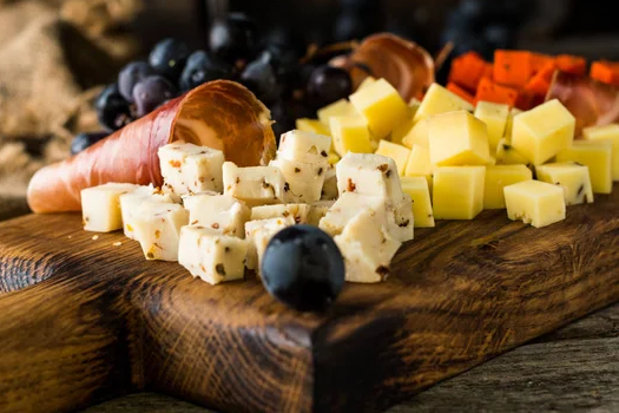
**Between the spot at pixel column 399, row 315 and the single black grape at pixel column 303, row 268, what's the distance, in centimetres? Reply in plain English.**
Looks like 3 cm.

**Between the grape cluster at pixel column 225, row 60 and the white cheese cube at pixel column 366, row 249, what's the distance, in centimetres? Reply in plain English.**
Looks like 15 cm.

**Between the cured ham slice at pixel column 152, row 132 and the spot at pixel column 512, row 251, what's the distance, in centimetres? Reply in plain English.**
Looks like 11 cm.

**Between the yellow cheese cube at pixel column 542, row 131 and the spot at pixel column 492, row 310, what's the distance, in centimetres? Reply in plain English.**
Looks like 7 cm.

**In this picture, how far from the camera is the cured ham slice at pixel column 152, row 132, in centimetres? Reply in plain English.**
42 cm or so.

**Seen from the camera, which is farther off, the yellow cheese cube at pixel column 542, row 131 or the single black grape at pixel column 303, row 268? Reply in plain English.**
Probably the yellow cheese cube.

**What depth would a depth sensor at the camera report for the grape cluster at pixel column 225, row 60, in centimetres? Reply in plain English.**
It's 49 cm away.

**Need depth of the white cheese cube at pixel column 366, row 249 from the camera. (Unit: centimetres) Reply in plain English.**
Its depth is about 36 cm.

